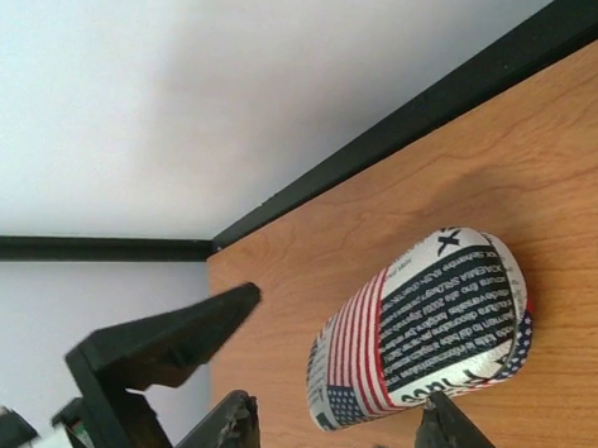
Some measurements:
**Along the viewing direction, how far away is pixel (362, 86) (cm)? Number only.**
26.8

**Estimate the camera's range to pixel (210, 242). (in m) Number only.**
0.727

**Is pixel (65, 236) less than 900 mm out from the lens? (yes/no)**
Yes.

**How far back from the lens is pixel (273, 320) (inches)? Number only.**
17.0

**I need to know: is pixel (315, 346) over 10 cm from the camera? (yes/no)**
Yes.

